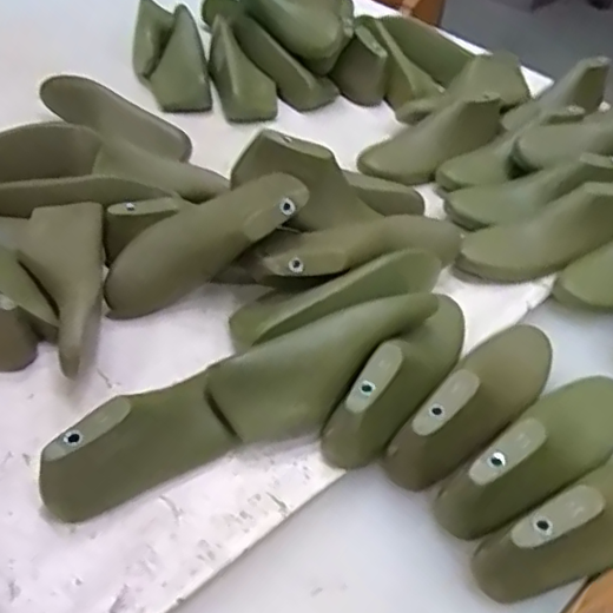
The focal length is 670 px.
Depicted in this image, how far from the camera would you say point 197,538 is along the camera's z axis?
0.62 meters

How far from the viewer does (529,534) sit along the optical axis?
1.893 feet

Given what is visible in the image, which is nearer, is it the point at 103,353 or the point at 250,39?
the point at 103,353

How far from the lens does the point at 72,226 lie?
2.763 ft

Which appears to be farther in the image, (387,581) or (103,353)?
(103,353)

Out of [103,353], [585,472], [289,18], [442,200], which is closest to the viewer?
[585,472]

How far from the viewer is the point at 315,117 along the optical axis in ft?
4.07

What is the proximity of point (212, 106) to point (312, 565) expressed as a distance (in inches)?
33.33

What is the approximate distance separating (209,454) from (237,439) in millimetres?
35

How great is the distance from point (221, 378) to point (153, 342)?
0.16 m

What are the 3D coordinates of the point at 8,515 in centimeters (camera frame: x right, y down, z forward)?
(-29.0, 20.4, 61.4)

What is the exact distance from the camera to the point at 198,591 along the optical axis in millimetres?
582

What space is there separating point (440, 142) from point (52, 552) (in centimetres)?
83.0

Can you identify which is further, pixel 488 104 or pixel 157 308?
pixel 488 104

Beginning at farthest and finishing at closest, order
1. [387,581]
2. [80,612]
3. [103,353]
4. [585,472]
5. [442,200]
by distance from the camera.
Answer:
[442,200]
[103,353]
[585,472]
[387,581]
[80,612]

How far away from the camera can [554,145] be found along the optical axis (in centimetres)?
106.4

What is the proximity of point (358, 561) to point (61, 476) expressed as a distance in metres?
0.29

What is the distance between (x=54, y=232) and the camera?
0.83 metres

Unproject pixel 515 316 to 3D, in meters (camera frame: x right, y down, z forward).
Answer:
(0.266, 0.016, 0.896)

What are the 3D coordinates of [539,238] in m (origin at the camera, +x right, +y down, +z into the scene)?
(0.313, -0.088, 0.964)

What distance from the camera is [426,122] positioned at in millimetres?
1132

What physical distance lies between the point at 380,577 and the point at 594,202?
1.966 feet

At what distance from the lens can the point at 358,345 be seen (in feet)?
2.30
